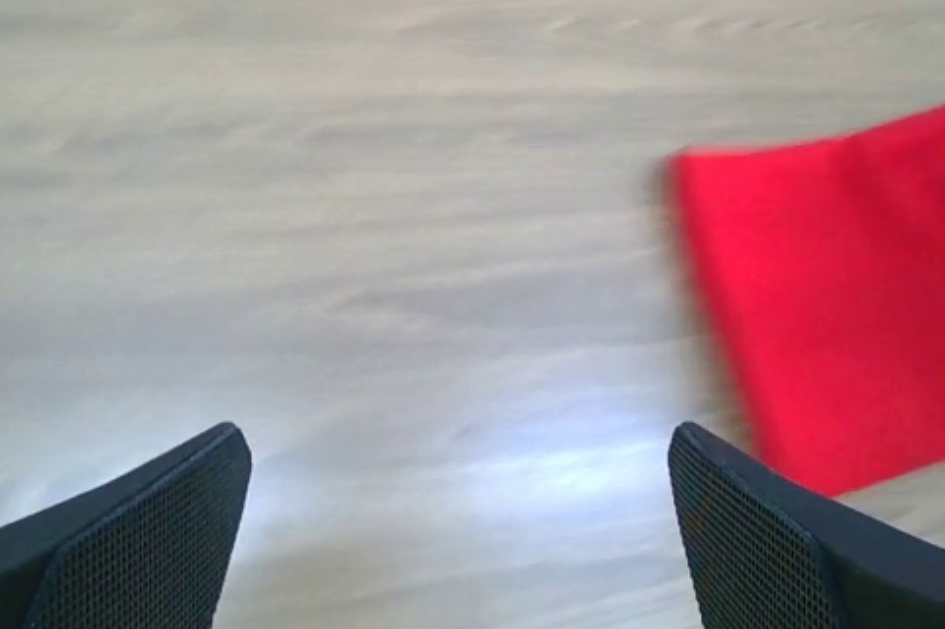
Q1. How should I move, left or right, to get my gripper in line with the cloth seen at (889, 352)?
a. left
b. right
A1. b.

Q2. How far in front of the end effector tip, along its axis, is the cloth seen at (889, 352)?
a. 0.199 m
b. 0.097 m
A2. a.

